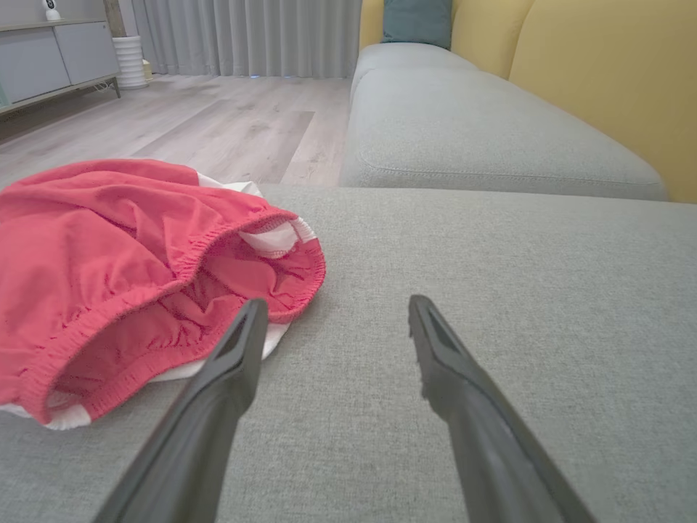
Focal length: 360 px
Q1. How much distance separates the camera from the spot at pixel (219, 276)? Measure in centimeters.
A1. Looks like 22.1cm.

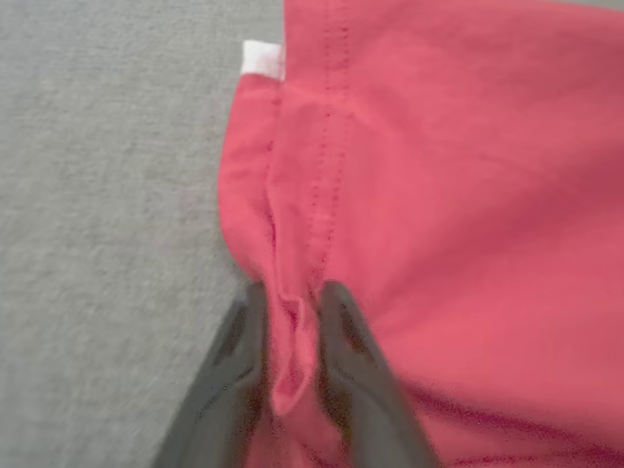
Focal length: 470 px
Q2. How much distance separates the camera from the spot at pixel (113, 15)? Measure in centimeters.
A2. Looks like 17.5cm.

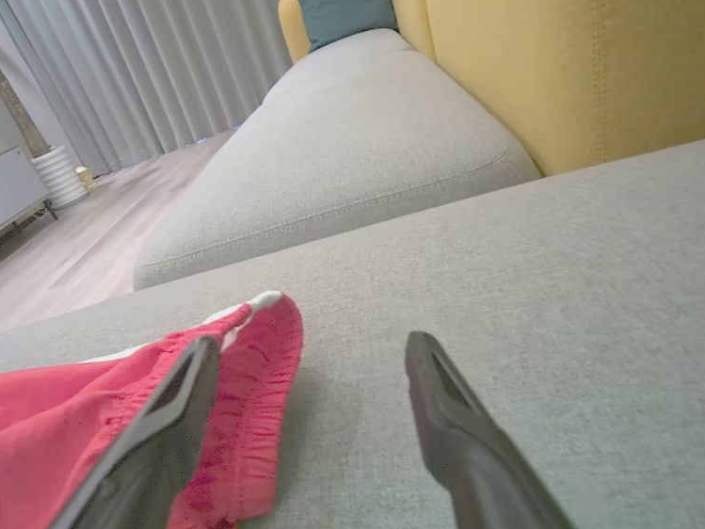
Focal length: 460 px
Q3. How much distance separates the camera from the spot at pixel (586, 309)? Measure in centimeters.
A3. Looks like 21.7cm.

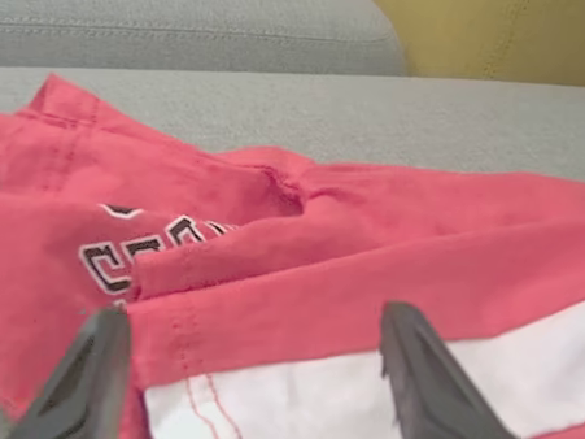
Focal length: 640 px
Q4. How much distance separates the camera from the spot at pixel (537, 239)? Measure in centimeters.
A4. Looks like 20.8cm.

